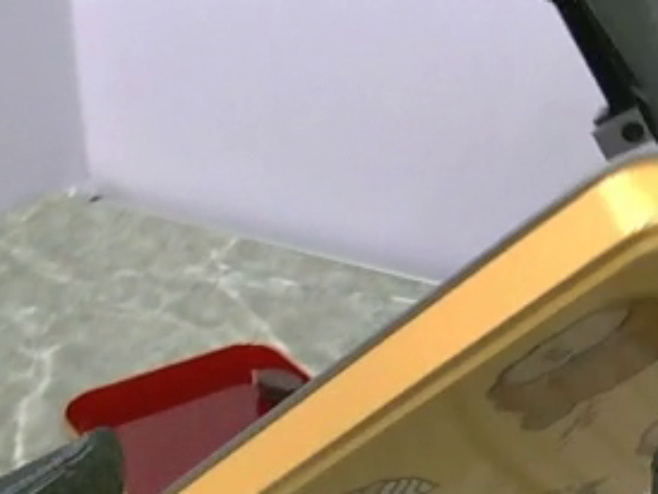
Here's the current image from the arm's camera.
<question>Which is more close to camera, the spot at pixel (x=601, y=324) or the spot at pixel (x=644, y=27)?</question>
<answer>That's the spot at pixel (x=601, y=324).</answer>
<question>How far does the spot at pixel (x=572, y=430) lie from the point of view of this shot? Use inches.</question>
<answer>It's roughly 7.4 inches from the lens.</answer>
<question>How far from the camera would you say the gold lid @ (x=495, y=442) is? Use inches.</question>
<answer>Around 7.1 inches.</answer>
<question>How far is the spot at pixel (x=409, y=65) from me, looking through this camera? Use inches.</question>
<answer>The camera is 33.7 inches from the spot at pixel (x=409, y=65).</answer>
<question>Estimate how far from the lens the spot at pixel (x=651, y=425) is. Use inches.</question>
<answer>It's about 7.7 inches away.</answer>
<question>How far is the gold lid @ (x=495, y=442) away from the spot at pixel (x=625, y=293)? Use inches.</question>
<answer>That's roughly 1.8 inches.</answer>
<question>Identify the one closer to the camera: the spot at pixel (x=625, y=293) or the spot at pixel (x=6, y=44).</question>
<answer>I'd say the spot at pixel (x=625, y=293).</answer>
